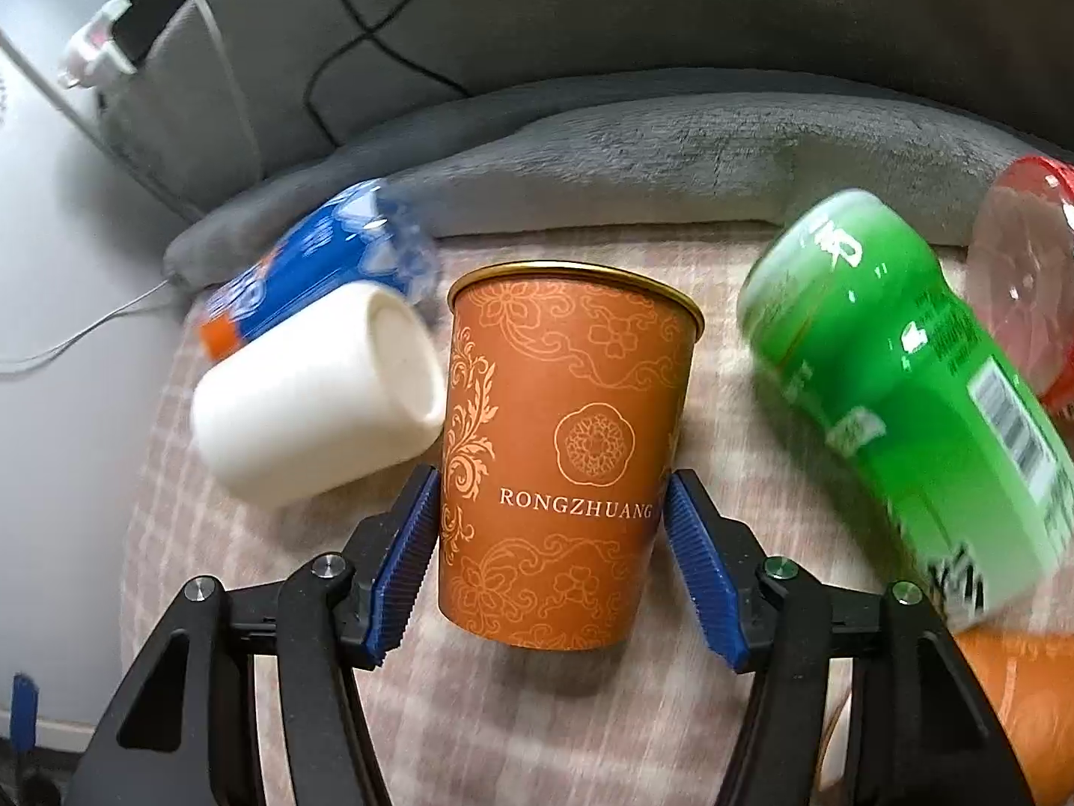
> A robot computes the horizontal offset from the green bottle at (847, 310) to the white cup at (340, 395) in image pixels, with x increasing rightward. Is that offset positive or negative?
negative
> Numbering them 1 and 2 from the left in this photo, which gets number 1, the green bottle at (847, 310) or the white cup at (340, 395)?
the white cup
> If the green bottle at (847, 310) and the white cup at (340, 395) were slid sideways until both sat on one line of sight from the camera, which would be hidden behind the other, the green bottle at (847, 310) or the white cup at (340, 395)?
the white cup
